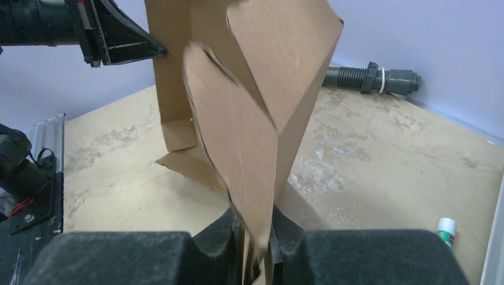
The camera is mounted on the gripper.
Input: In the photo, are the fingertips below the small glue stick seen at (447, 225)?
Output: no
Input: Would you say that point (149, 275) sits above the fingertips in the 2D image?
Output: no
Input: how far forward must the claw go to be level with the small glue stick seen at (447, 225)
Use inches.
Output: 2.7in
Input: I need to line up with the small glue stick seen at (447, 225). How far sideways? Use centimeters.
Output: right 24.9cm
